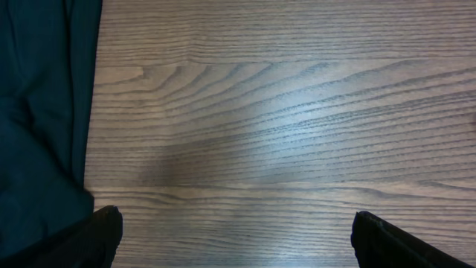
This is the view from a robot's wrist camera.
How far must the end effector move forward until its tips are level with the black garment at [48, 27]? Around 189 millimetres forward.
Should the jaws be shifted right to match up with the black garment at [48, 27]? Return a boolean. False
